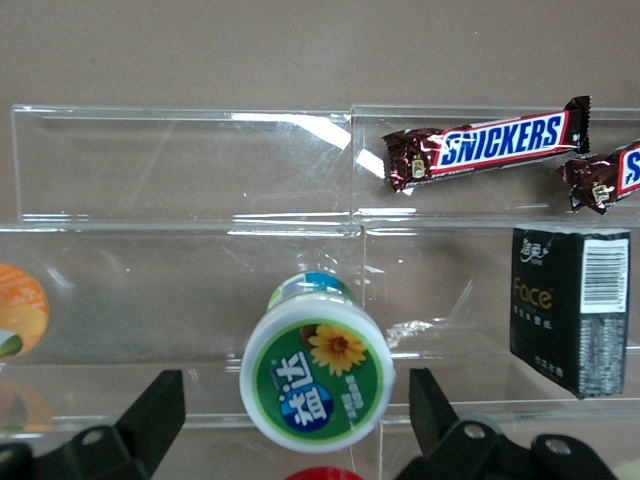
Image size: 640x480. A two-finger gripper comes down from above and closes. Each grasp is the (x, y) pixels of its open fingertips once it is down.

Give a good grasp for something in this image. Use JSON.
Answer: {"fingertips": [[226, 360], [406, 343]]}

